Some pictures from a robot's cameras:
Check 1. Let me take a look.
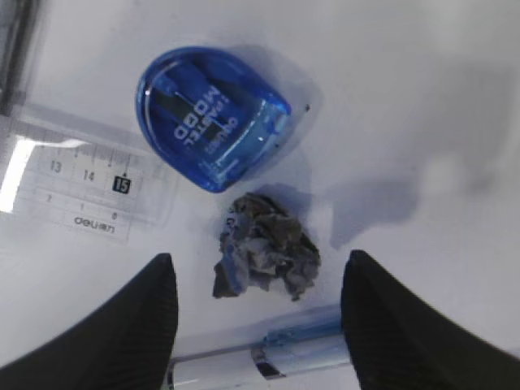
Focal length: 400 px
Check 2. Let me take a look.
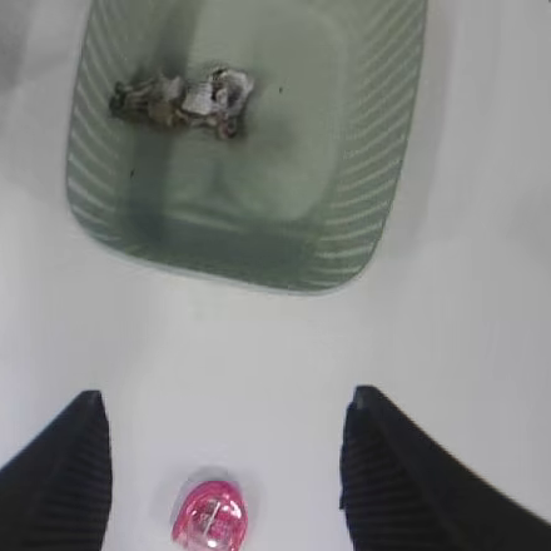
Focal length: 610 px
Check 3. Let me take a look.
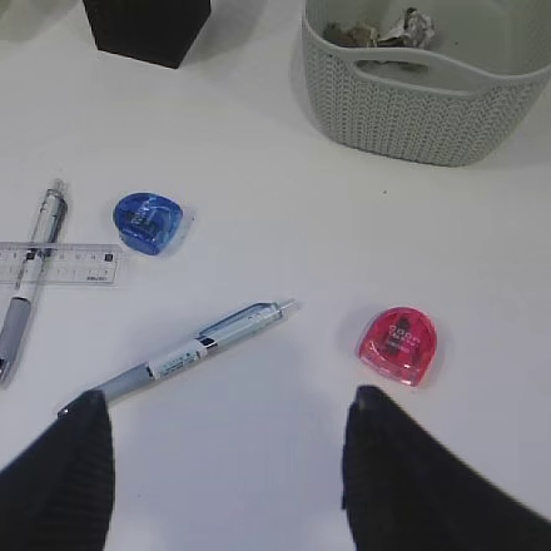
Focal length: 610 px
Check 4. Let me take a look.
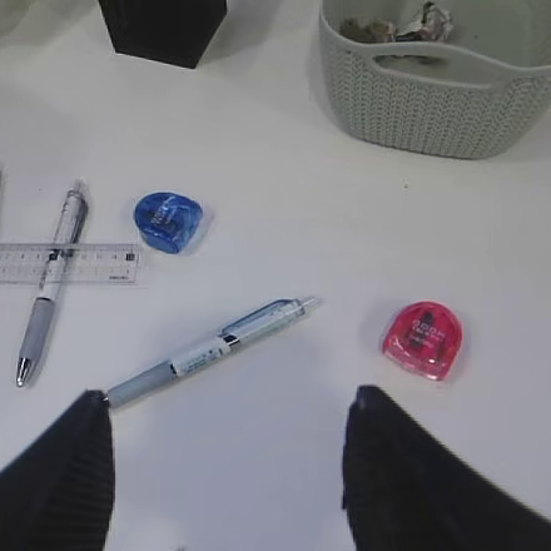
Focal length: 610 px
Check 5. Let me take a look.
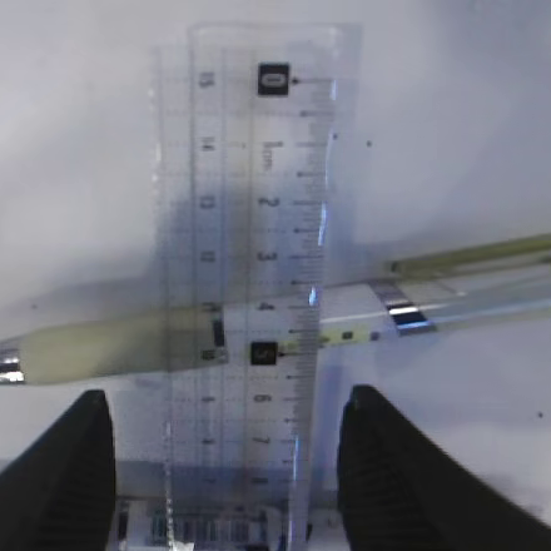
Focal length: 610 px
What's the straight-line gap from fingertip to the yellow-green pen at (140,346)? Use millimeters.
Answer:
Looks like 20 millimetres.
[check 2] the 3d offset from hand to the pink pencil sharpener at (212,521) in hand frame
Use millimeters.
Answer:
4 millimetres to the left, 187 millimetres down and 151 millimetres forward in the hand's frame.
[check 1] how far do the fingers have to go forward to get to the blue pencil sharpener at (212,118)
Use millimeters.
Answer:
9 millimetres in the pointing direction.
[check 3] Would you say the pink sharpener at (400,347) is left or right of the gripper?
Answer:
Right, I think.
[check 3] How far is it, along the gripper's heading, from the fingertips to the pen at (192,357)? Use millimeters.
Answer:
About 200 millimetres, forward only.
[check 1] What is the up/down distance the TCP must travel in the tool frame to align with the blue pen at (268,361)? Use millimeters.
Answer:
46 millimetres down in the wrist view.
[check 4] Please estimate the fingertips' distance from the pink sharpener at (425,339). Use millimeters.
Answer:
The fingertips are 237 millimetres from the pink sharpener at (425,339).
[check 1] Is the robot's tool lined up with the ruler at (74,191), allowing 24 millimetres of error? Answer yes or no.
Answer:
no
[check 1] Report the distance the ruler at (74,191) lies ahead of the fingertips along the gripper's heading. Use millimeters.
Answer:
Approx. 15 millimetres.
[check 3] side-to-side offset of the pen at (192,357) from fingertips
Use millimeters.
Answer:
15 millimetres to the left, roughly.
